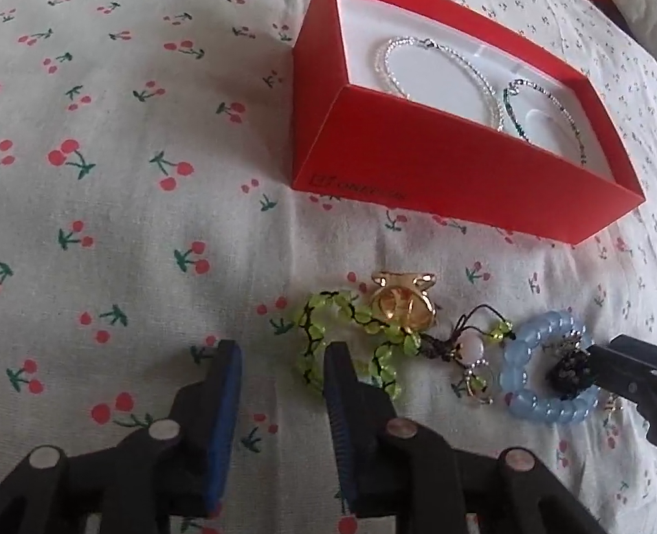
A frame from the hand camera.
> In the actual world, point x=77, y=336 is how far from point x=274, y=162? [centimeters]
9.5 centimeters.
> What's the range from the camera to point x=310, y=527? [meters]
0.101 meters.
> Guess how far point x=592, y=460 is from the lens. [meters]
0.148 meters.
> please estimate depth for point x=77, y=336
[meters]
0.098 meters.
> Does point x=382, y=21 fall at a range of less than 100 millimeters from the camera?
No.
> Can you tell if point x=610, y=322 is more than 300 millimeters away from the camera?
No.
